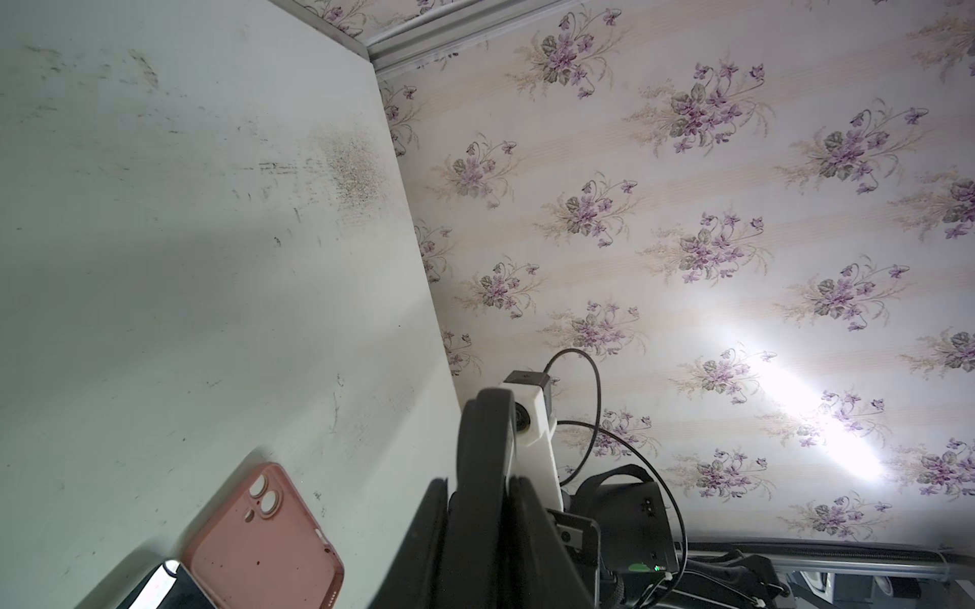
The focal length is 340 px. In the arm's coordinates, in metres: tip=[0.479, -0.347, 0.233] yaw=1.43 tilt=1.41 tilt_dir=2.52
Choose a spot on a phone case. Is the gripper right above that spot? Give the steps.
Phone case: at (262, 559)
Going straight down, the gripper lands at: (25, 516)
Gap right in the picture ≈ 0.141 m
Gap up in the picture ≈ -0.018 m
Picture right, in the arm's axes = (cos(yaw), sin(yaw)) = (cos(1.43), sin(1.43)) = (0.140, 0.990)
Picture up, in the arm's axes = (-sin(yaw), cos(yaw)) = (-0.990, 0.140)
Move = gap right * picture right + gap up * picture up = 0.141 * (0.140, 0.990) + (-0.018) * (-0.990, 0.140) = (0.038, 0.137) m
Target = tip + move = (0.479, -0.347) + (0.038, 0.137) = (0.517, -0.210) m
Distance to move = sqrt(0.038^2 + 0.137^2) = 0.142 m
Lined up (within 0.02 m)? 0.142 >= 0.02, so no
